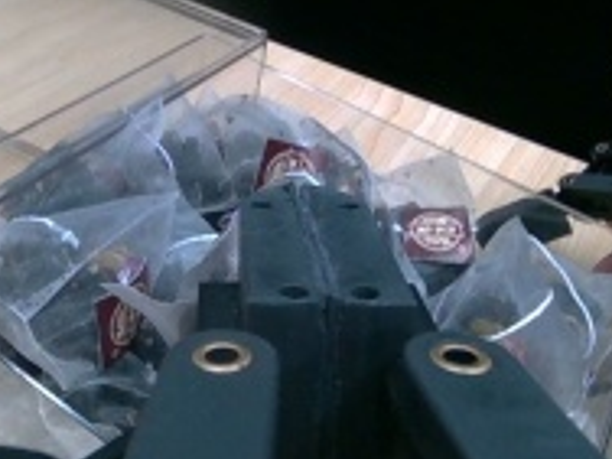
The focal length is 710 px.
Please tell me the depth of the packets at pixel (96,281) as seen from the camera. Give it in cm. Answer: 15.4 centimetres.
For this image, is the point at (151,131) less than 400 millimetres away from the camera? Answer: Yes.
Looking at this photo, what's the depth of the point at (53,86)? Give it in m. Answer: 0.310 metres.
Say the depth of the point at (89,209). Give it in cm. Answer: 16.3 centimetres.
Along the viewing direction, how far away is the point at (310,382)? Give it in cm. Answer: 8.4 centimetres.
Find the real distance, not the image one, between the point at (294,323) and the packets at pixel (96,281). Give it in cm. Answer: 8.4 centimetres.
